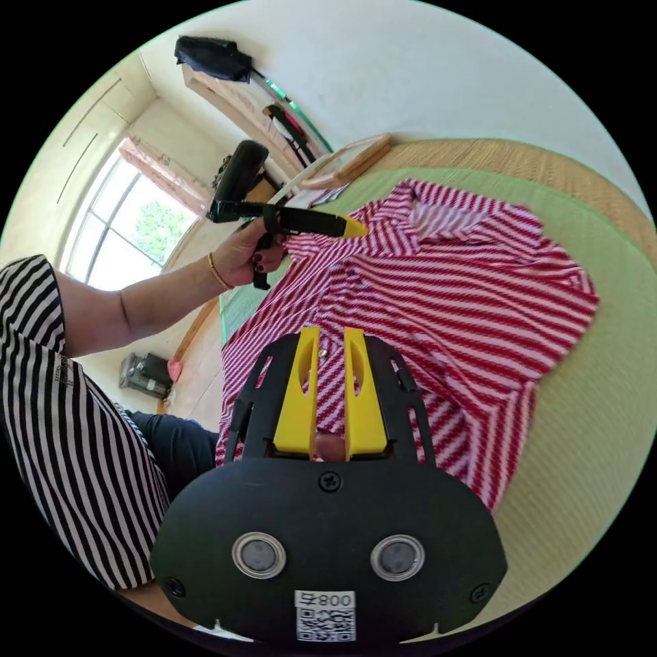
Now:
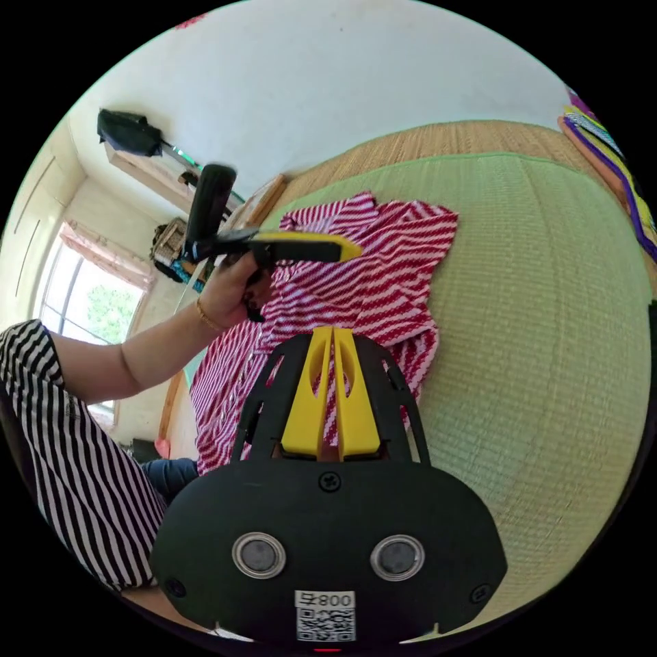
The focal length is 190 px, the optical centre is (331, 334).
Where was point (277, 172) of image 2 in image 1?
[384, 130]
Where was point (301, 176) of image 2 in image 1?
[413, 144]
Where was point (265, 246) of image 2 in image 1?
moved
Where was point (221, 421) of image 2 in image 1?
hidden
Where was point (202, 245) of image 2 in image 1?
moved
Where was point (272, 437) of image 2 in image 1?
on the gripper
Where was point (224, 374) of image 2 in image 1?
hidden
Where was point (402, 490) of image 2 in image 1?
on the gripper
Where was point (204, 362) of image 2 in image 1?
[248, 322]
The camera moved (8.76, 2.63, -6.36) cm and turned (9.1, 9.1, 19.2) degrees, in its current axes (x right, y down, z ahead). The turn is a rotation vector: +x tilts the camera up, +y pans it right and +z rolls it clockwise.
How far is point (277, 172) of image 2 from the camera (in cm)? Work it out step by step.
Match in image 1: (384, 130)
Lens distortion: too large to triangulate
Estimated depth ~ 56.3 cm
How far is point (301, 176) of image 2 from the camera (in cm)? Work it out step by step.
Match in image 1: (413, 144)
Lens distortion: too large to triangulate
Estimated depth ~ 47.2 cm
